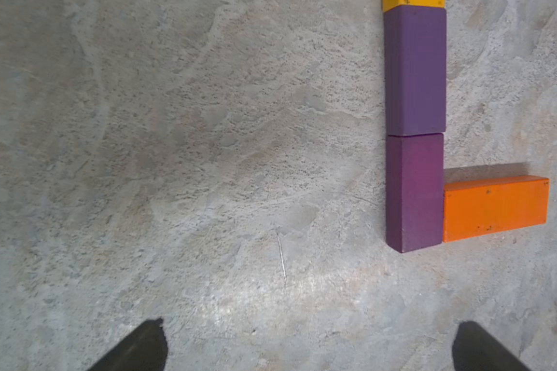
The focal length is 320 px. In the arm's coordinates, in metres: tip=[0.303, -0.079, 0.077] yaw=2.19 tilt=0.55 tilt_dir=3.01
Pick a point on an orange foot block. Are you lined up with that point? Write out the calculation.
Orange foot block: pixel (491, 205)
Spot straight below the gripper: (260, 253)
Offset right in the picture ≈ 0.134 m
Offset up in the picture ≈ 0.012 m
Picture right, in the arm's axes = (cos(yaw), sin(yaw)) = (cos(2.19), sin(2.19)) = (-0.580, 0.814)
Picture up, in the arm's axes = (-sin(yaw), cos(yaw)) = (-0.814, -0.580)
Move = offset right × picture right + offset up × picture up = 0.134 × (-0.580, 0.814) + 0.012 × (-0.814, -0.580) = (-0.087, 0.102) m
Target = tip + move = (0.303, -0.079) + (-0.087, 0.102) = (0.216, 0.023) m
Distance to move = √((-0.087)² + 0.102²) = 0.134 m
Lined up (within 0.02 m)? 0.134 ≥ 0.02, so no
